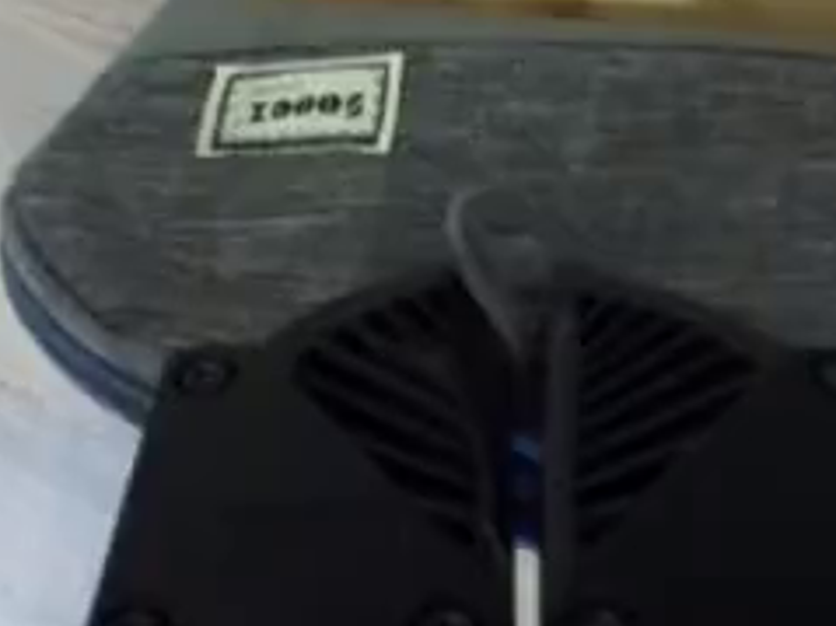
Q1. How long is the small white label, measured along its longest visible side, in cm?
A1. Estimated 3.4 centimetres.

